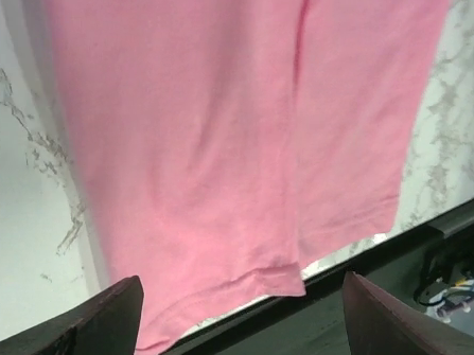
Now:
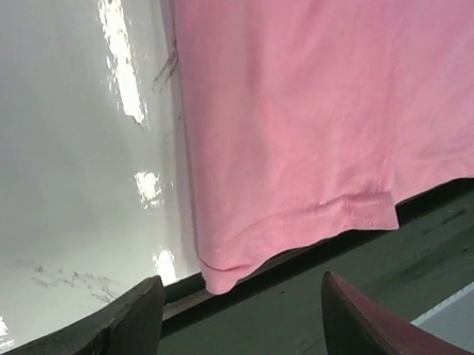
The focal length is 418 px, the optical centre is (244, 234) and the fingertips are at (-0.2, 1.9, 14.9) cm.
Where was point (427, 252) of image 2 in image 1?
[334, 324]
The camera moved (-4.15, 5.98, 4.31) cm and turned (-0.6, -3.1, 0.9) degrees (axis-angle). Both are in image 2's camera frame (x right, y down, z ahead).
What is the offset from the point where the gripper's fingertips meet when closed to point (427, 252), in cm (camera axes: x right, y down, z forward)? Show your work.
Match in image 1: (334, 324)
Lens distortion: small
Without the rotation = (334, 324) rotated by (0.6, 3.1, -0.9) degrees = (359, 319)
Shift in x = 359 - 427 = -68 px
Pixels from centre = 359 - 244 = 115 px
Depth = (focal length * move right - pixels from centre * move ahead) / shift = (418 * (-4.15) - 115 * 4.31) / (-68) = (-1734.7 - 495.65) / (-68) = -2230.35 / (-68) = 32.8 cm
Right of the camera = (x - centre x) * depth / focal length = (427 - 244) * 32.8 / 418 = 14.4 cm
Down from the camera = (y - centre y) * depth / focal length = (252 - 234) * 32.8 / 418 = 1.4 cm
Offset = (right, down, depth) - fingertips = (14.4, 1.4, 32.8) - (-0.2, 1.9, 14.9) = (14.6, -0.5, 17.9) cm
Is that point where the fingertips would close? no
